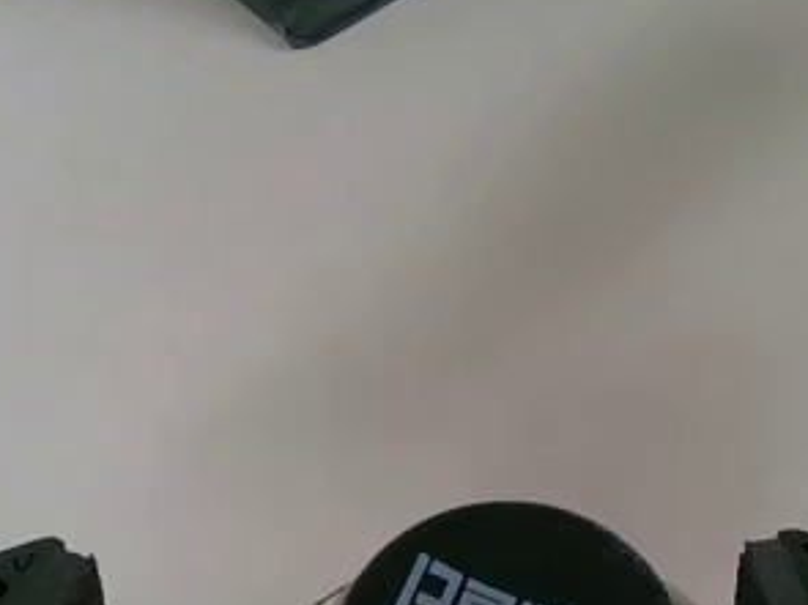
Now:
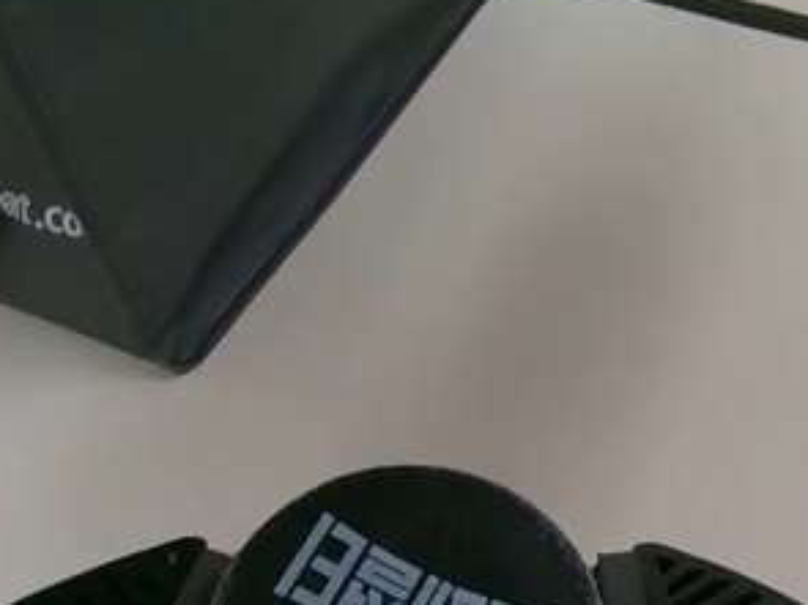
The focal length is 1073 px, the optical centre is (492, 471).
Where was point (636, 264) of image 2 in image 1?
[788, 80]
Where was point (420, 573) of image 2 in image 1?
moved
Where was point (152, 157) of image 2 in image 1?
out of view
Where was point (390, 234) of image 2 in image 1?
out of view
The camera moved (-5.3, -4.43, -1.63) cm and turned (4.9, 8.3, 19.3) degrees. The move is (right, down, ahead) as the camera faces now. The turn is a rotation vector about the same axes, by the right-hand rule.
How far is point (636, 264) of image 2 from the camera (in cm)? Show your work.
In image 1: (788, 80)
Lens distortion: small
Corrected for the turn = (788, 80) rotated by (-4.9, -8.3, -19.3) degrees = (500, 140)
Disparity in x = 500 − 636 = -136 px
Pixels from centre = 500 − 492 = 8 px
Depth = (focal length × move right − pixels from centre × move ahead) ÷ disparity = (1073 × (-5.3) − 8 × (-1.63)) ÷ (-136) = (-5686.9 − (-13.04)) ÷ (-136) = -5673.86 ÷ (-136) = 41.7 cm
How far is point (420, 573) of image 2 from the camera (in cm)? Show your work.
In image 1: it moved, so can't triangulate
Depth ≈ 10.8 cm
